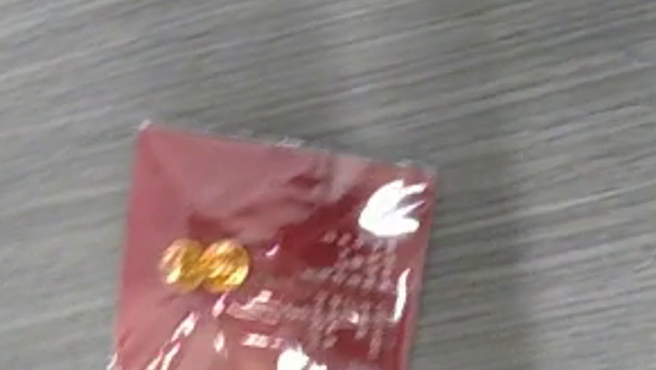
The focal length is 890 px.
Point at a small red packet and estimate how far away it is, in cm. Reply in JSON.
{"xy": [271, 289], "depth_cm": 20.2}
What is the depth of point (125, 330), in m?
0.210
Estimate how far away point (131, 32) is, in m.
0.198
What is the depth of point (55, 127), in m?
0.205
